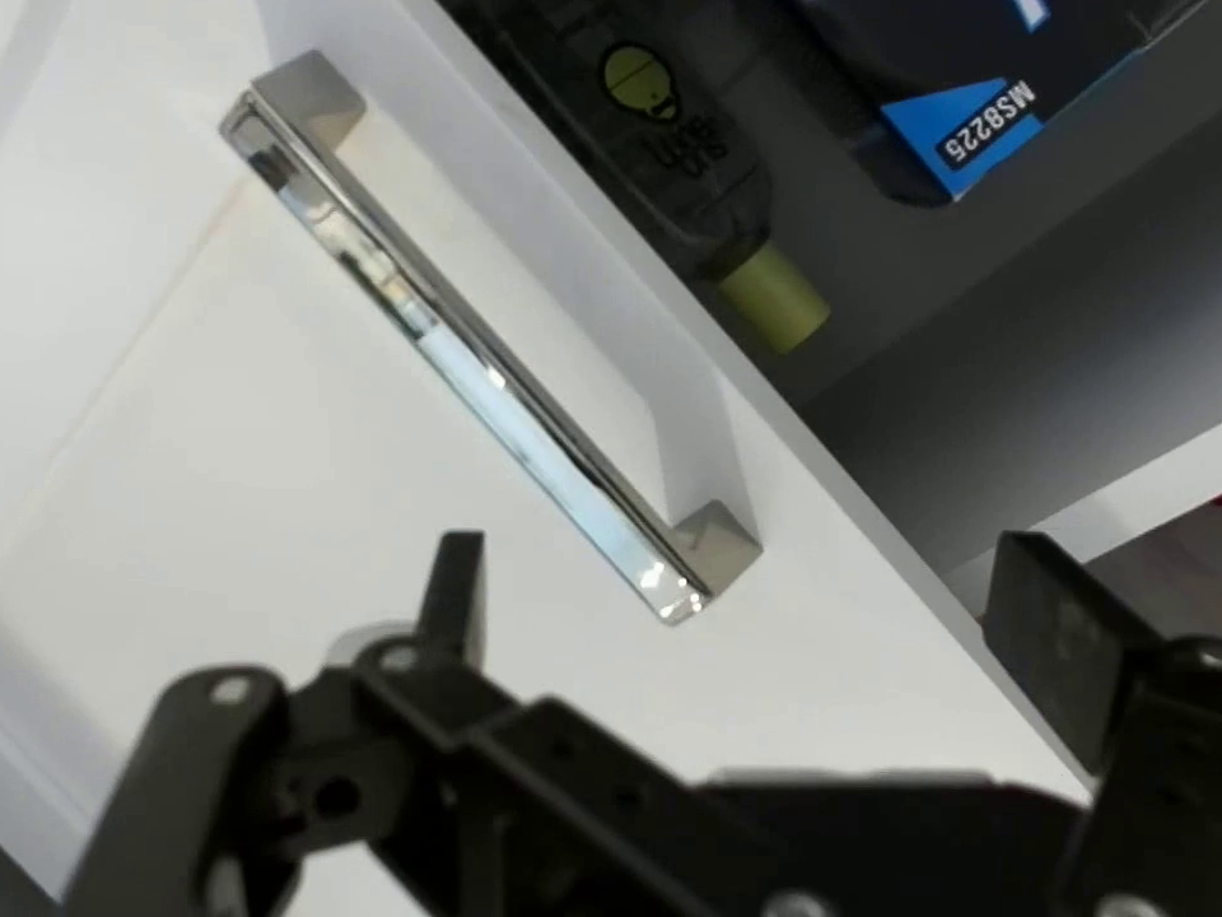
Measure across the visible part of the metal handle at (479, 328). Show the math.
Actual size ≈ 13.9 cm
Opposite edges: (259, 79), (716, 595)
Apparent size = √((716 - 259)² + (595 - 79)²) = 689 px
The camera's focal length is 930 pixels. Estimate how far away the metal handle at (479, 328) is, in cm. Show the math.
Depth = focal length × actual size / apparent size = 930 × 13.9 / 689 = 18.8 cm
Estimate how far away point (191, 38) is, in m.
0.22
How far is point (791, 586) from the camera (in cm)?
22.0
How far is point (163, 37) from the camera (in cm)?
22.0
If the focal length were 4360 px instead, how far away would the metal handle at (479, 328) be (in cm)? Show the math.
Depth = focal length × actual size / apparent size = 4360 × 13.9 / 689 = 88.0 cm
